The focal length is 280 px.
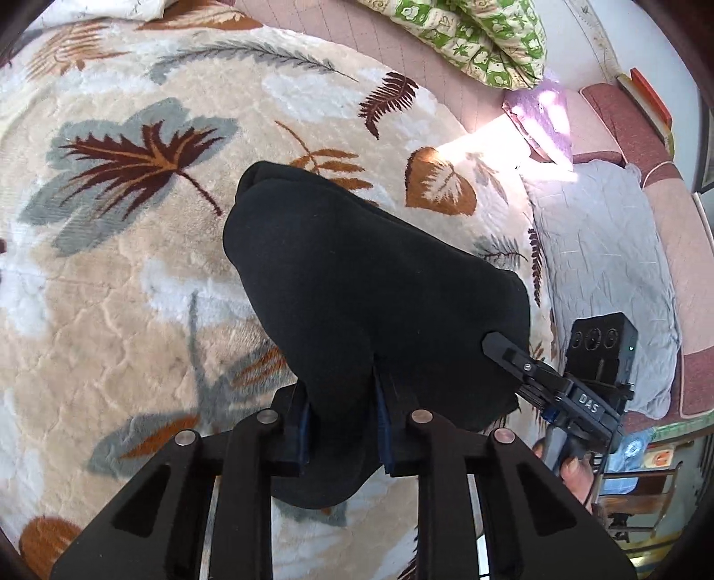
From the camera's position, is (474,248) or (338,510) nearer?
(338,510)

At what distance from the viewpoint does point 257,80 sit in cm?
19.0

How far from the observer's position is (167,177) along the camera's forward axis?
0.436 ft

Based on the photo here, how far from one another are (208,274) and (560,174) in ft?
2.205

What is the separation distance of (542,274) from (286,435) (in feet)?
1.804

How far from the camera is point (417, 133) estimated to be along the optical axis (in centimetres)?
30.6

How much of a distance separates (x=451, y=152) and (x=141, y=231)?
0.396m

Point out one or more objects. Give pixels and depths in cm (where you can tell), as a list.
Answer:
- bed (414, 58)
- leaf-patterned blanket (111, 277): 10.4 cm
- black pants (370, 285)

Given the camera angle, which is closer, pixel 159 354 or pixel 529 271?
pixel 159 354

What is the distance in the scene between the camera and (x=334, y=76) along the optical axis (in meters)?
0.254

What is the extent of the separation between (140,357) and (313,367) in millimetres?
89

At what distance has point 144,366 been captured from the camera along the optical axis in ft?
0.343

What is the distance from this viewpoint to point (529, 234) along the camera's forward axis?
0.439 m

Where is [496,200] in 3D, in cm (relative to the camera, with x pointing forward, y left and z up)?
(38.3, -25.1, 15.1)

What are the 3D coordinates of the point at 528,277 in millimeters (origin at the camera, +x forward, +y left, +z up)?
(378, -304, 24)

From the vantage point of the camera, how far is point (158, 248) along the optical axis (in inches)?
4.81

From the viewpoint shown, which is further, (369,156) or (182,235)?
(369,156)

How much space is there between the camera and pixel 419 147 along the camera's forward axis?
295mm
